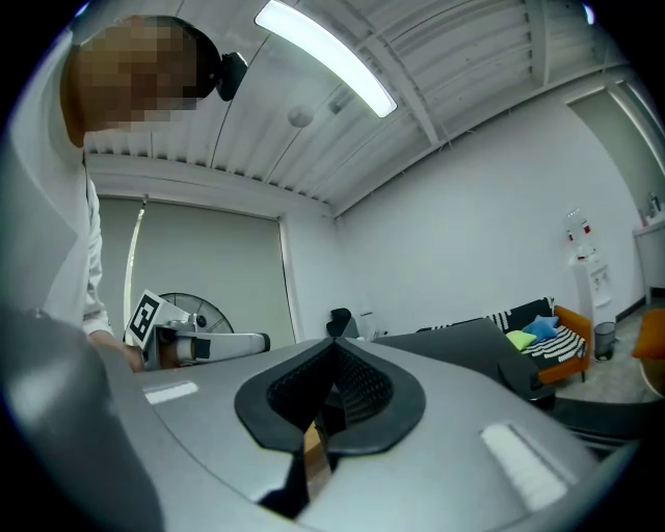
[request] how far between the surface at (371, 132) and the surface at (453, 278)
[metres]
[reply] 1.88
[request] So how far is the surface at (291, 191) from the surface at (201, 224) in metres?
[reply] 1.29
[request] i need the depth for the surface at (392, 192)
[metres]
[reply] 2.07
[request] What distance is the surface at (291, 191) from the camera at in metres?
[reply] 2.14
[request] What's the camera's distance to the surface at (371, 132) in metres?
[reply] 1.44
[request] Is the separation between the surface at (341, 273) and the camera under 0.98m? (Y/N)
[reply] N.
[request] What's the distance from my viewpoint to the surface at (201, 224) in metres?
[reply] 1.50
